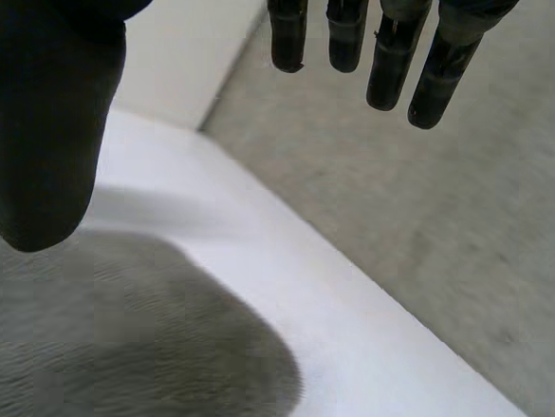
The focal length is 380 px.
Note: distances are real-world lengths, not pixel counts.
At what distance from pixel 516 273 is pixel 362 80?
0.429 m

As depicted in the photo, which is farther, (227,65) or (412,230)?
(227,65)

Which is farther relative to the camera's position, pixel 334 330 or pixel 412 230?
pixel 412 230

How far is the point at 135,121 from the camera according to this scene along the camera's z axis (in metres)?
0.776

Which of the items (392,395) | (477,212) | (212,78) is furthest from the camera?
(212,78)

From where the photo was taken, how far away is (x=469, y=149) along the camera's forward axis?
0.614 metres

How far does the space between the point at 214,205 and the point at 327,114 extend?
0.314 meters

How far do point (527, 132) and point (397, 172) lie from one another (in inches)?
8.03

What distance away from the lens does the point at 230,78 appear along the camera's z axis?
0.926 meters

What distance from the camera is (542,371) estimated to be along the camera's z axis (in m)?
0.544

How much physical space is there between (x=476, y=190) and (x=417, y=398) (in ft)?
1.102

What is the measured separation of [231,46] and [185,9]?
146mm

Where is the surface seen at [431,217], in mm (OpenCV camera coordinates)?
(263, 16, 642)

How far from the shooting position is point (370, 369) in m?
0.456

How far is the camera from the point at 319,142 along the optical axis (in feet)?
2.540

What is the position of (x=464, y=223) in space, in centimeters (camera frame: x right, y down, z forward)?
(30.5, 2.5, 61.2)

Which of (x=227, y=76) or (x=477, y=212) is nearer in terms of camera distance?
(x=477, y=212)

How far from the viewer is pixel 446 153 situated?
2.078 ft

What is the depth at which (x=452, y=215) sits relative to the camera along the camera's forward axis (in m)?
0.624

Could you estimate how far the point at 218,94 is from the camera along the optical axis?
94.2 centimetres

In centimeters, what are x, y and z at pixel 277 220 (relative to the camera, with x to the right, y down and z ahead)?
(0.0, 2.3, 71.2)

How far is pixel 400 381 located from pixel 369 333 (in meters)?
0.074

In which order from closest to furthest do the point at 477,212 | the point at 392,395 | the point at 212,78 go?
the point at 392,395 < the point at 477,212 < the point at 212,78
